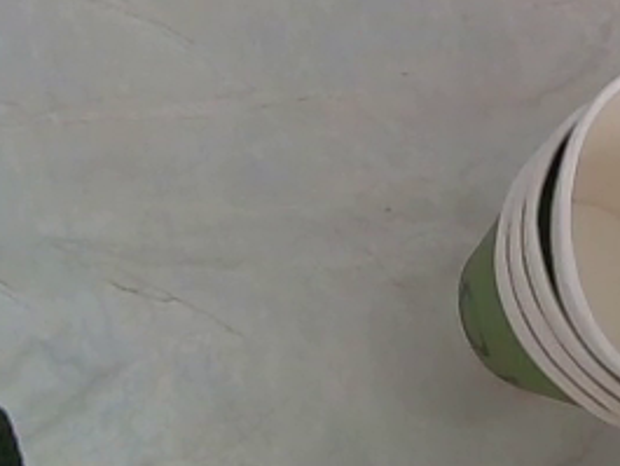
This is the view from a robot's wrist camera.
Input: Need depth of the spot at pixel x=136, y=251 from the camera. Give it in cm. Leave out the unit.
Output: 35.2
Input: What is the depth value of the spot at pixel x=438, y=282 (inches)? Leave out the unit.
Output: 14.1
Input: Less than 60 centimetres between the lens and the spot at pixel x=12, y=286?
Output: Yep
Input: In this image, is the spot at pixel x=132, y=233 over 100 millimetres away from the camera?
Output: Yep
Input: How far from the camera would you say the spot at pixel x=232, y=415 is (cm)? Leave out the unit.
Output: 34.3
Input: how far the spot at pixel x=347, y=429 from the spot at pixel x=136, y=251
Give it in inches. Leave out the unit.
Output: 3.9
